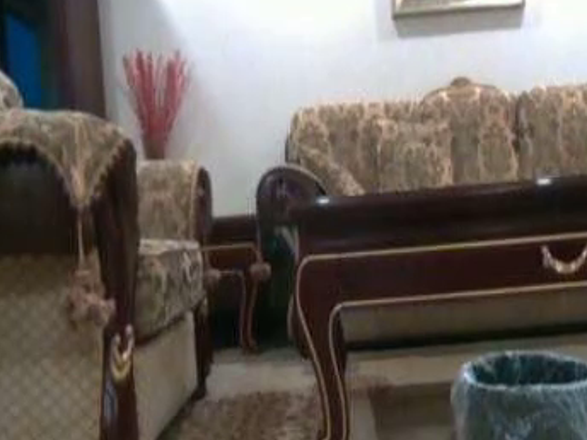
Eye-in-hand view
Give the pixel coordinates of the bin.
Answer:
529,415
